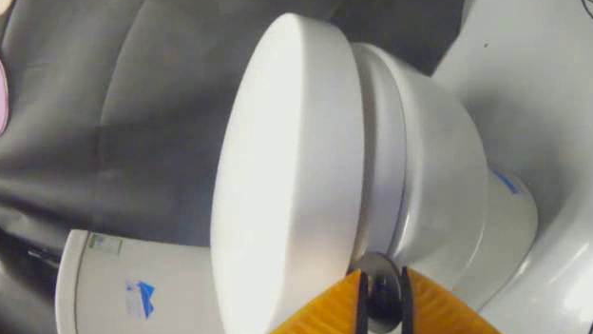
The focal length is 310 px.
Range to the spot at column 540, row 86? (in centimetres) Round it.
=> 33
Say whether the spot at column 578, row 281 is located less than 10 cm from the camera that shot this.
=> no
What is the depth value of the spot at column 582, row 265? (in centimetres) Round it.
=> 23
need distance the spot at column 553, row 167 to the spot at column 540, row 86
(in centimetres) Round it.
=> 15
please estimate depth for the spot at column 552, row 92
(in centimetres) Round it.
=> 31
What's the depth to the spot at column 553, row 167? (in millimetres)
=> 295
